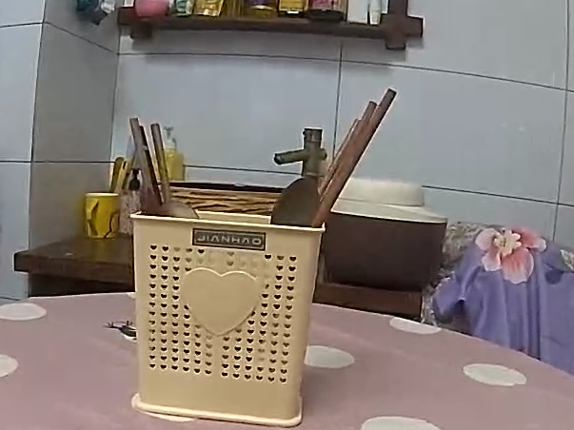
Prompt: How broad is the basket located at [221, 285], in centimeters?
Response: 12.8 cm.

